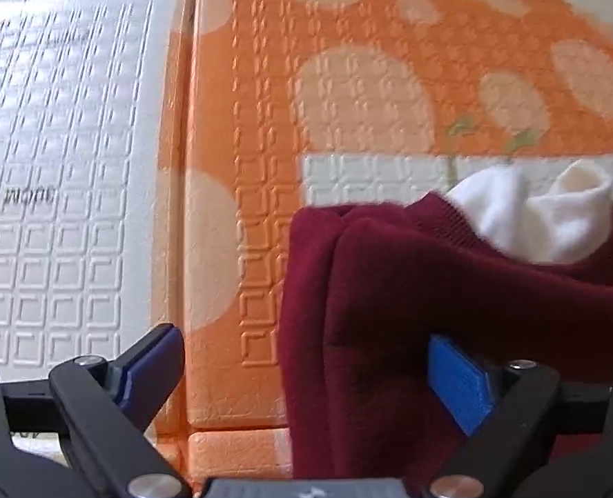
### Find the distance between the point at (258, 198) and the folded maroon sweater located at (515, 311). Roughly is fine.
Approx. 13 cm.

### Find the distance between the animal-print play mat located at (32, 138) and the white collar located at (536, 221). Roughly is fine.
Approx. 25 cm.

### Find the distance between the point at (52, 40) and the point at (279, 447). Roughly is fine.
Approx. 27 cm.

